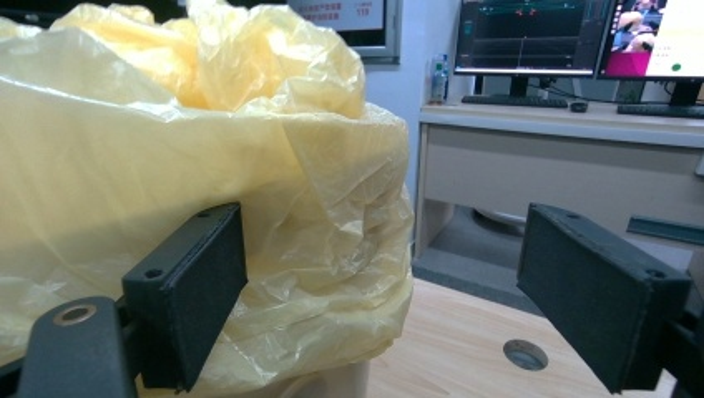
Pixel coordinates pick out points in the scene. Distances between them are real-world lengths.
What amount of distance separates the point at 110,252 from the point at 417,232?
166.6 cm

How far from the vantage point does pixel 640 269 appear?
6.4 cm

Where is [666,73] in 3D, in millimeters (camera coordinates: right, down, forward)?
(1171, -464, 1329)

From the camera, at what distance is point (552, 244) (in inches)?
3.31

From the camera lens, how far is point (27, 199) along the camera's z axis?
0.287 ft

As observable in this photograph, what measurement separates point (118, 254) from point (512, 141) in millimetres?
1461

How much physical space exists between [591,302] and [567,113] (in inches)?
60.78

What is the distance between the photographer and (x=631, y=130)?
1152mm

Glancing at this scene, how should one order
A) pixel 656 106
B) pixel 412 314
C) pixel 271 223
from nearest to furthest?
pixel 271 223, pixel 412 314, pixel 656 106

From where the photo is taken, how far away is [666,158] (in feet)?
3.73

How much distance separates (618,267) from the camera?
0.07 m

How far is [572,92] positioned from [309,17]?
139.8 centimetres

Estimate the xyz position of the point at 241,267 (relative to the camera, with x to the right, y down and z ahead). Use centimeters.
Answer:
(-2.9, 1.8, 9.6)

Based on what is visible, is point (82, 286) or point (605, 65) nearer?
point (82, 286)

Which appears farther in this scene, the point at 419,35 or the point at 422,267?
the point at 422,267

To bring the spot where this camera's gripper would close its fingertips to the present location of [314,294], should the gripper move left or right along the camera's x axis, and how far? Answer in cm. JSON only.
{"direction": "left", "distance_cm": 2.2}

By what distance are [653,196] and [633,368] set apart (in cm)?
147.6

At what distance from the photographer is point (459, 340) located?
1.487ft

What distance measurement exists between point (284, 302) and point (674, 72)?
176.8cm

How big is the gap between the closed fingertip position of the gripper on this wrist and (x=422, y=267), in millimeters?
1632

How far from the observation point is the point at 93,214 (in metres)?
0.09

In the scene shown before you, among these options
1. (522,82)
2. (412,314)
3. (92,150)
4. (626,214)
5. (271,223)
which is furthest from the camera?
(522,82)

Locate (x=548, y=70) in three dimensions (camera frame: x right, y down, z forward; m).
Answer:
(0.855, -0.555, 1.548)

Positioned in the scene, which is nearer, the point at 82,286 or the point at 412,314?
the point at 82,286

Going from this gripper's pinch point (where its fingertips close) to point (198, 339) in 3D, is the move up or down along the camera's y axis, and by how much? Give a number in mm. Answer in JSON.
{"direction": "down", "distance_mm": 22}

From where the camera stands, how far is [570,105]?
4.548 feet

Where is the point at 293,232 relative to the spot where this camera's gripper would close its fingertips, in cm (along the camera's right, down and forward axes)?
(-2.7, 0.4, 0.2)
